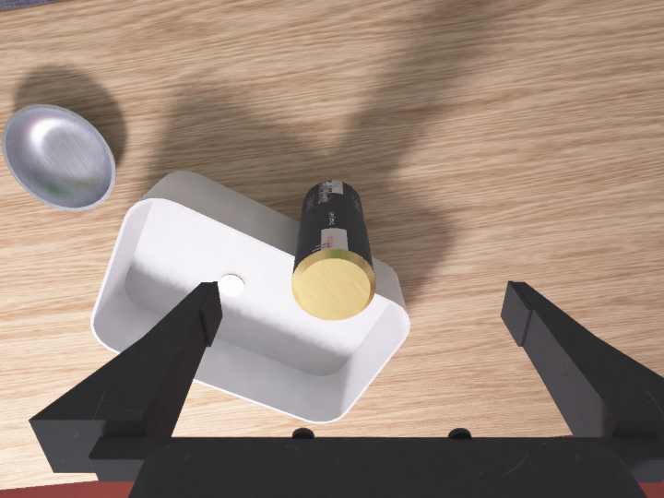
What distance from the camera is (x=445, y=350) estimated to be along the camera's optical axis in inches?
17.99

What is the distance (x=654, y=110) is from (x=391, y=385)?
1.175 feet

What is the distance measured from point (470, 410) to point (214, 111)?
432 mm

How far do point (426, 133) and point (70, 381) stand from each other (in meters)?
0.464

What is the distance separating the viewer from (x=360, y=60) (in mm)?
320

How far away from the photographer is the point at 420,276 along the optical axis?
412mm

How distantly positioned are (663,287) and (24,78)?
0.601m

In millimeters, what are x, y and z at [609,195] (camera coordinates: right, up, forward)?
(246, 47, 374)

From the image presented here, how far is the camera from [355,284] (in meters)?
0.257

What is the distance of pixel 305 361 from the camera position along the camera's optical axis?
18.07 inches

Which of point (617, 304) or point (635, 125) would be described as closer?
point (635, 125)

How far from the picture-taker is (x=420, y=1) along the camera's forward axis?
30.2 centimetres

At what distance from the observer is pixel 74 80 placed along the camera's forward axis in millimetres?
326

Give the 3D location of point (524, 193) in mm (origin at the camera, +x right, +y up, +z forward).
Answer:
(170, 49, 372)

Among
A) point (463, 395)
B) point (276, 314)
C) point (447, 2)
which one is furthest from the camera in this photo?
point (463, 395)

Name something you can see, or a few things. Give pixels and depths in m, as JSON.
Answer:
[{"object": "bin", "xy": [256, 320], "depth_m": 0.432}, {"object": "coin", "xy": [231, 285], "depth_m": 0.409}, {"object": "can", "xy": [333, 254], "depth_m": 0.249}, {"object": "bowl", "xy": [59, 157], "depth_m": 0.350}]

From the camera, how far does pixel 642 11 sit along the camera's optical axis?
1.005 feet

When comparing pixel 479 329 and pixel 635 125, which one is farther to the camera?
pixel 479 329
